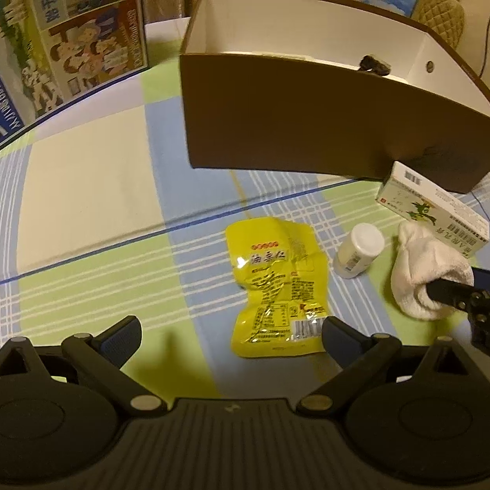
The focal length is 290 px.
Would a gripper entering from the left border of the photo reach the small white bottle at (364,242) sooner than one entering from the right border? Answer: No
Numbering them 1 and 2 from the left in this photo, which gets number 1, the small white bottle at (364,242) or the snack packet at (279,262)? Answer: The snack packet
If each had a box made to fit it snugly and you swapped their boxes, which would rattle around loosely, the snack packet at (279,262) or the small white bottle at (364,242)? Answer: The small white bottle
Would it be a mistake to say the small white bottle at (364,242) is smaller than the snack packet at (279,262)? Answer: No
